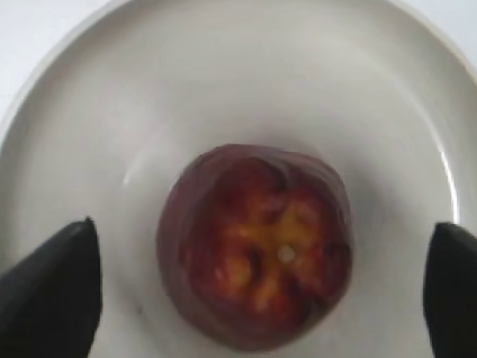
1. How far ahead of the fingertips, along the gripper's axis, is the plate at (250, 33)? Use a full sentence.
For the fingertips to be even with the plate at (250, 33), the arm must advance 15.5 cm.
